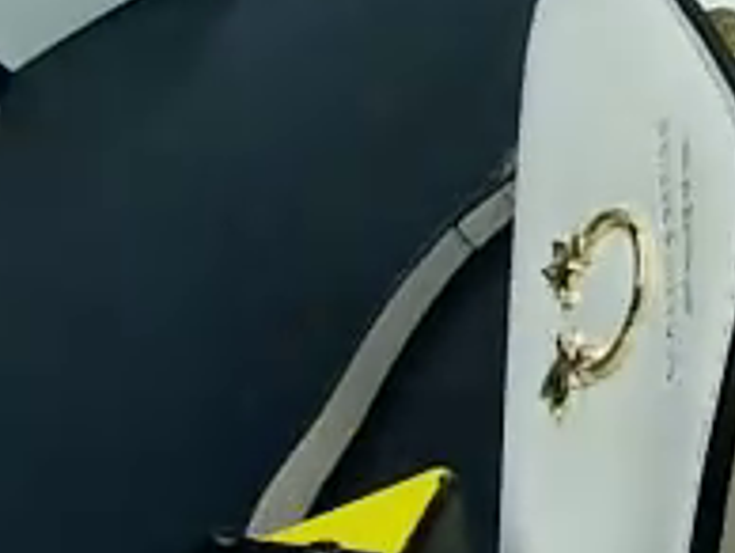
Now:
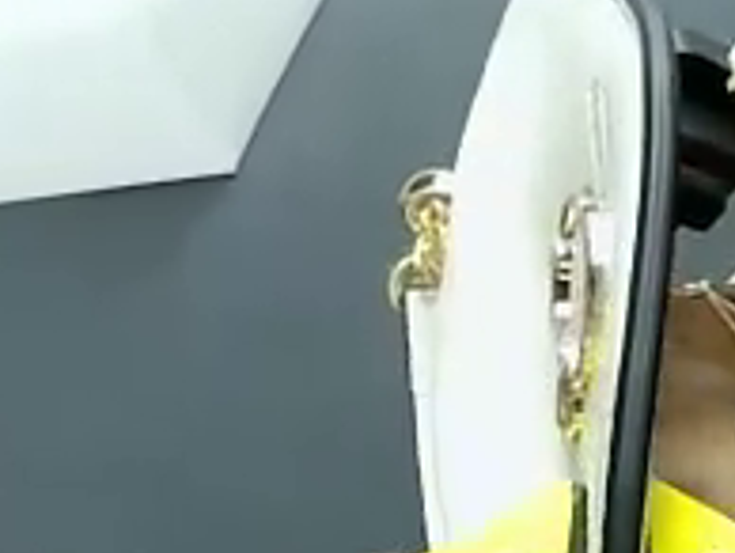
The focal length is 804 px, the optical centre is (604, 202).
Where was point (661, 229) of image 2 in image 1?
moved
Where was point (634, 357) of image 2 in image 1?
moved
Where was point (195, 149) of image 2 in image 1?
out of view
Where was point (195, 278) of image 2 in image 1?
[242, 35]
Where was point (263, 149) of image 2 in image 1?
out of view
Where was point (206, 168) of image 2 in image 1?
out of view
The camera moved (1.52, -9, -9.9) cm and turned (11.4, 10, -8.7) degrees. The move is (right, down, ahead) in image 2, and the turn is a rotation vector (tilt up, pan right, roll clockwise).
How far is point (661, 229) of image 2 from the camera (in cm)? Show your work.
In image 1: it moved, so can't triangulate
Depth by eye ≈ 10.9 cm
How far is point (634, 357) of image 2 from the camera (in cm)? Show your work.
In image 1: it moved, so can't triangulate
Depth by eye ≈ 10.4 cm
